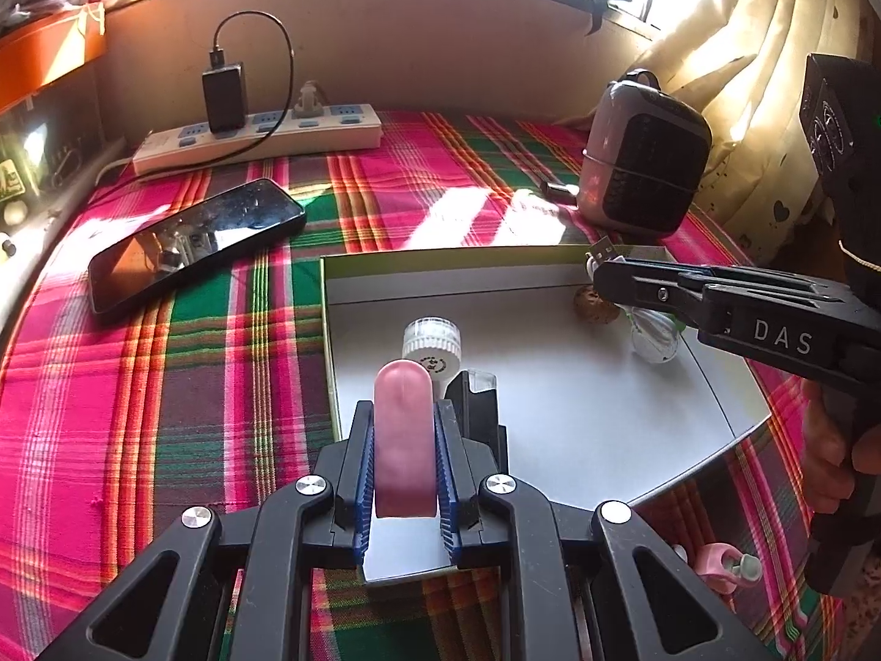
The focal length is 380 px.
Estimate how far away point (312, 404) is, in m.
0.168
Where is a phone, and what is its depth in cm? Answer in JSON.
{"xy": [173, 251], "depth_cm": 21.2}
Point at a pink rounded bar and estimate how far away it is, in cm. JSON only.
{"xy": [403, 387], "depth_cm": 11.0}
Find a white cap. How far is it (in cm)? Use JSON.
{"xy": [431, 339], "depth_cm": 16.3}
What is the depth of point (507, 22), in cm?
37.5
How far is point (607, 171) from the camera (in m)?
0.250
